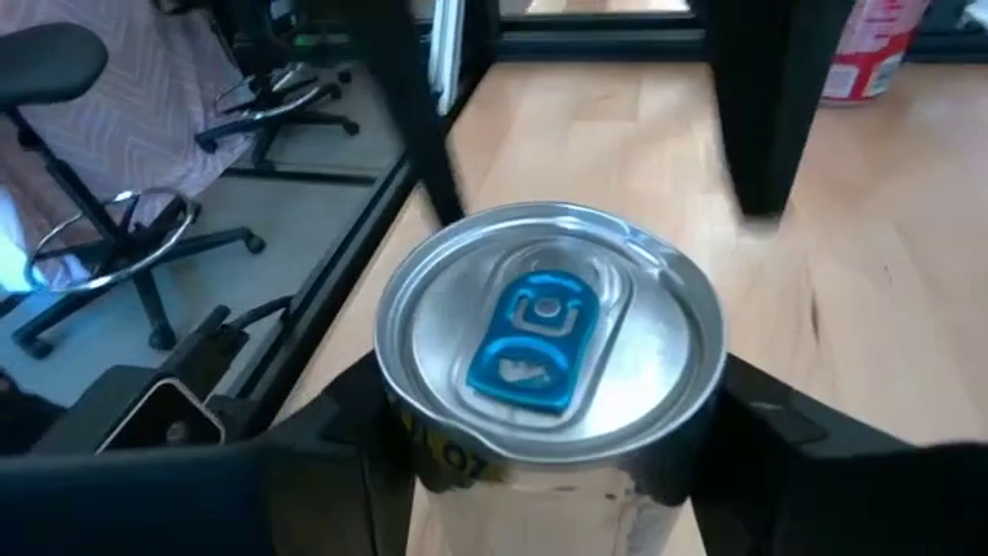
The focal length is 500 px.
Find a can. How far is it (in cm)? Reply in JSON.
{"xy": [550, 323], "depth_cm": 7.5}
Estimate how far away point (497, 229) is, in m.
0.09
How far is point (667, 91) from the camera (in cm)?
41.4
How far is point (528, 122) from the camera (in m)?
0.40
